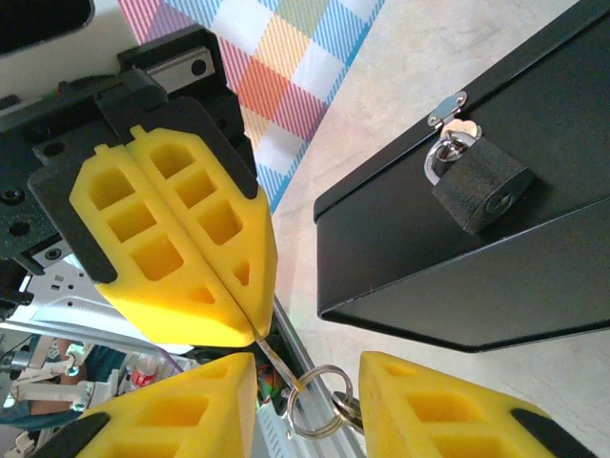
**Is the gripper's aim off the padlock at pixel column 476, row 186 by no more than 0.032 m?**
nope

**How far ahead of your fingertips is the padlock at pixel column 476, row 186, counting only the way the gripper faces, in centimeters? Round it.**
7

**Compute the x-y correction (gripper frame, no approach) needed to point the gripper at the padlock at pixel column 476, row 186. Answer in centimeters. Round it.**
right: 7; up: 2

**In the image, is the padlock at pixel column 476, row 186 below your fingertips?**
nope

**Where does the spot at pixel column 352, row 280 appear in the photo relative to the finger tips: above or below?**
above

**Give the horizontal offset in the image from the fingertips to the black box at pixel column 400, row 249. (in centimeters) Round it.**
right: 5

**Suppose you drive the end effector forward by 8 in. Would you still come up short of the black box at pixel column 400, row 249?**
nope

